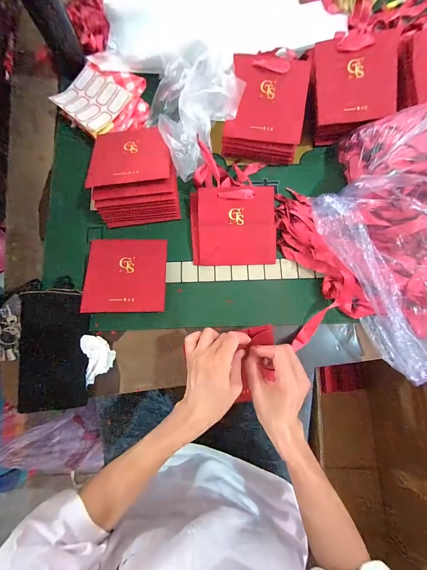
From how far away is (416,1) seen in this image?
565 mm

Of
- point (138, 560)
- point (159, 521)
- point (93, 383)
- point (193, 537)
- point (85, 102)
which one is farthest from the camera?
point (85, 102)

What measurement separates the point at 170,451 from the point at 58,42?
2.382ft

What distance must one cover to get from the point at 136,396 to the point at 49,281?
284 millimetres

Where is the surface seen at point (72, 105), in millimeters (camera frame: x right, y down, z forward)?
(-282, -358, 480)

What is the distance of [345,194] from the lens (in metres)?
0.391

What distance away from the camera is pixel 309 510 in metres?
0.317

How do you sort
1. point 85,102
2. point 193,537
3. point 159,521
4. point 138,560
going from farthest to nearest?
1. point 85,102
2. point 159,521
3. point 193,537
4. point 138,560

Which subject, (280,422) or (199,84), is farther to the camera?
(199,84)

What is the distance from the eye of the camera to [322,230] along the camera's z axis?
0.404 m

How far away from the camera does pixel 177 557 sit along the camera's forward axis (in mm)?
260

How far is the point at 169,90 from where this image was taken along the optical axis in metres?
0.464

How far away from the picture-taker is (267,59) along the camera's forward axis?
1.387ft

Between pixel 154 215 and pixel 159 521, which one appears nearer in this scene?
pixel 159 521

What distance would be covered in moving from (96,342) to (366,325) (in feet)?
1.532

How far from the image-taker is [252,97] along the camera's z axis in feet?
1.417

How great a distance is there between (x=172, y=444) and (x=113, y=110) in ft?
1.949

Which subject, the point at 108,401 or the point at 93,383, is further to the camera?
the point at 108,401

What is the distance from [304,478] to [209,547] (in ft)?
0.454

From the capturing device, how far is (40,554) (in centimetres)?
24.6

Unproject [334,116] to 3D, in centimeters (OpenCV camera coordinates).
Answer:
(22.7, -31.5, 45.1)

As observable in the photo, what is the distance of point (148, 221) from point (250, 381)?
333 millimetres

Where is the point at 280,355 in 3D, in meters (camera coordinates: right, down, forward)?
(0.087, 0.091, 0.312)
